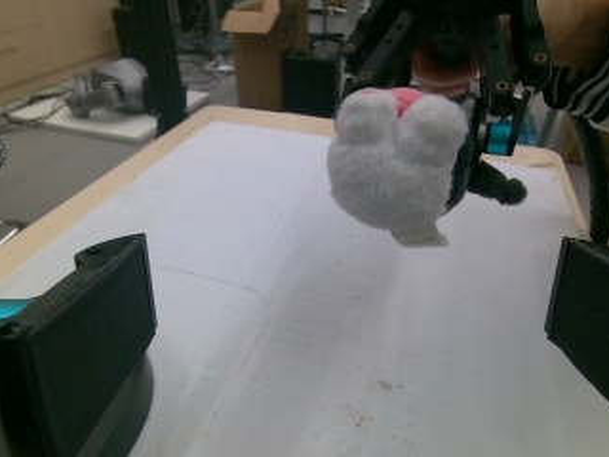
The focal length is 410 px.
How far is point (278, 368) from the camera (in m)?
0.294
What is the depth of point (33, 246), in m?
0.425
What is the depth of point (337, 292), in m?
0.354
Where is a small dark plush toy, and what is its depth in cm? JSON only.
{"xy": [404, 164], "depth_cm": 14.1}
